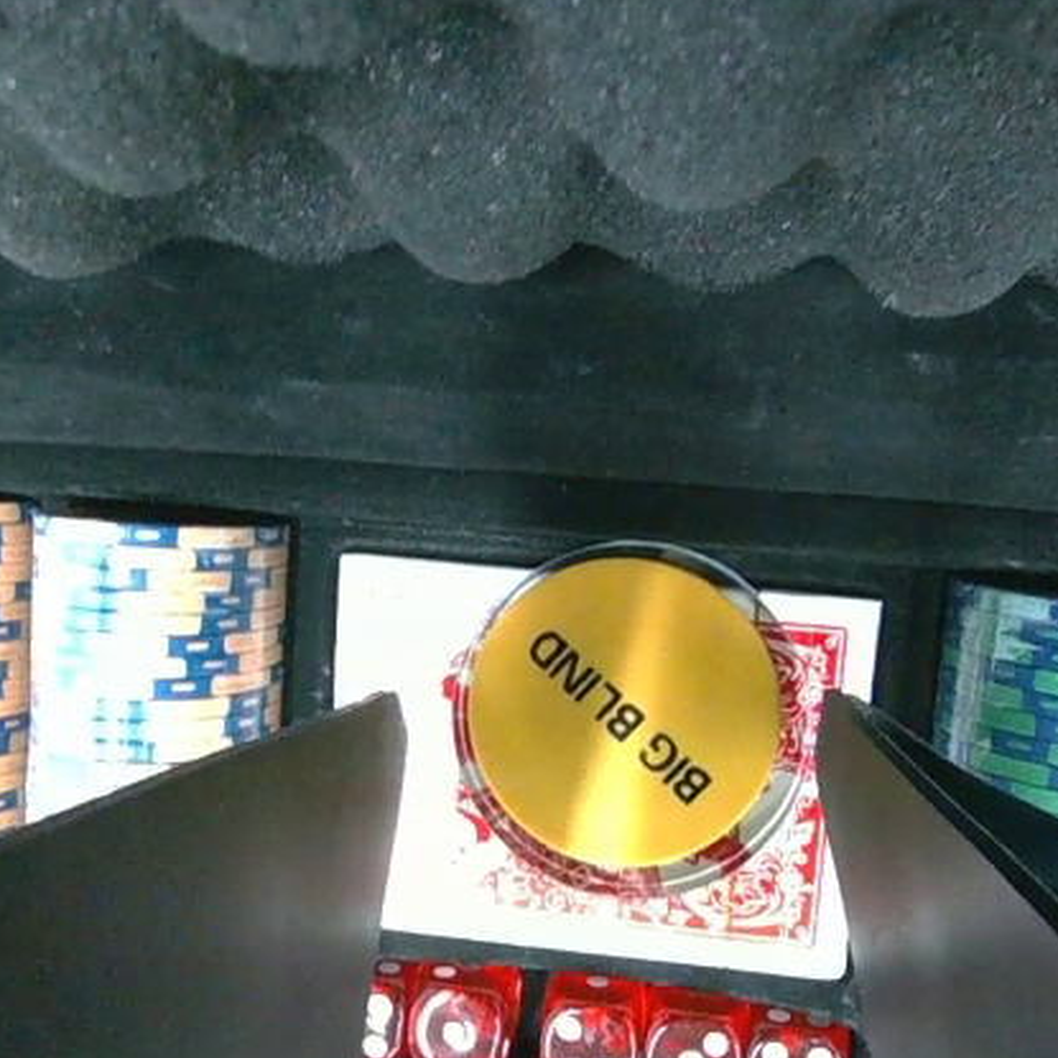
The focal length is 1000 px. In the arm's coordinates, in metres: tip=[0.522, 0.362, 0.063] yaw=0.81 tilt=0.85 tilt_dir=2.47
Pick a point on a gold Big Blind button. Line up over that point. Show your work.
Gold Big Blind button: at (623, 676)
Going straight down, the gripper lands at: (610, 718)
Gap right in the picture ≈ 0.002 m
Gap up in the picture ≈ 0.006 m
Picture right, in the arm's axes = (cos(yaw), sin(yaw)) = (cos(0.81), sin(0.81)) = (0.689, 0.724)
Picture up, in the arm's axes = (-sin(yaw), cos(yaw)) = (-0.724, 0.689)
Move = gap right · picture right + gap up · picture up = 0.002 · (0.689, 0.724) + 0.006 · (-0.724, 0.689) = (-0.003, 0.006) m
Target = tip + move = (0.522, 0.362) + (-0.003, 0.006) = (0.519, 0.368) m
Distance to move = √((-0.003)² + 0.006²) = 0.007 m
Lined up before moving (within 0.02 m)? 0.007 < 0.02, so yes
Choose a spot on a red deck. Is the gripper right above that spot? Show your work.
Red deck: at (679, 919)
Going straight down, the gripper lands at: (610, 718)
Gap right in the picture ≈ 0.010 m
Gap up in the picture ≈ -0.037 m
Picture right, in the arm's axes = (cos(yaw), sin(yaw)) = (cos(0.81), sin(0.81)) = (0.689, 0.724)
Picture up, in the arm's axes = (-sin(yaw), cos(yaw)) = (-0.724, 0.689)
Move = gap right · picture right + gap up · picture up = 0.010 · (0.689, 0.724) + (-0.037) · (-0.724, 0.689) = (0.034, -0.018) m
Target = tip + move = (0.522, 0.362) + (0.034, -0.018) = (0.556, 0.344) m
Distance to move = √(0.034² + (-0.018)²) = 0.038 m
Lined up (within 0.02 m)? 0.038 ≥ 0.02, so no
